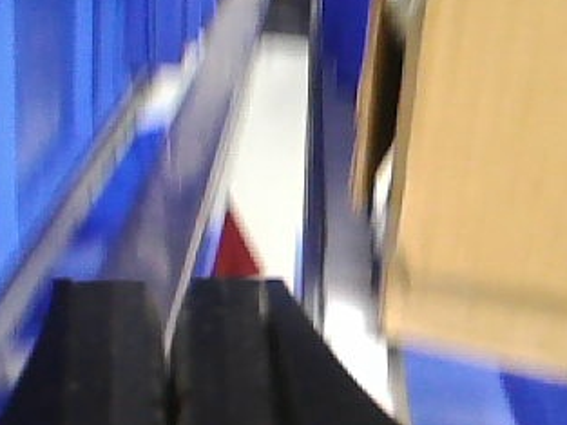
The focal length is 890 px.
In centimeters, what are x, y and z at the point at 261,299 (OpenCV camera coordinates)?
(-0.3, 1.1, 11.4)

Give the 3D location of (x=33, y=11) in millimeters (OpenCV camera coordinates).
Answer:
(-108, -87, 374)

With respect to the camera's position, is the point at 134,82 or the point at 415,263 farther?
the point at 134,82

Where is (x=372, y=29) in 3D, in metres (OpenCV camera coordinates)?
(0.033, -0.069, 0.338)

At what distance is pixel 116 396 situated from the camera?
93 millimetres

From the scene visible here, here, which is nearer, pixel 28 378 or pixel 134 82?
pixel 28 378

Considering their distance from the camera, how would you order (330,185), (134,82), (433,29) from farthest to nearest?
1. (134,82)
2. (330,185)
3. (433,29)

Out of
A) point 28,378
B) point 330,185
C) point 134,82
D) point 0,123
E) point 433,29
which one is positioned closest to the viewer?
point 28,378

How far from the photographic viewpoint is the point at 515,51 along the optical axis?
0.309m

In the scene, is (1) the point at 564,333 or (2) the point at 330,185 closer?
(1) the point at 564,333

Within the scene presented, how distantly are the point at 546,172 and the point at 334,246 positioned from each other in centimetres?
14.0

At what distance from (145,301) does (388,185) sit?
24.9 centimetres

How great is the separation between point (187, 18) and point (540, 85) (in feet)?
1.348

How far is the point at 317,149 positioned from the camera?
571 millimetres

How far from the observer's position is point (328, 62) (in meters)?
0.680

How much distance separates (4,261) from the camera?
36.7 centimetres

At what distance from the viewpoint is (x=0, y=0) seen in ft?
1.065

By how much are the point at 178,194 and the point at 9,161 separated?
0.094 meters

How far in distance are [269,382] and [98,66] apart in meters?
0.452

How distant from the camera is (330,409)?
0.299ft

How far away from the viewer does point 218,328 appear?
0.354 feet

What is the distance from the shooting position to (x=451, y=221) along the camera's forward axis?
339 mm
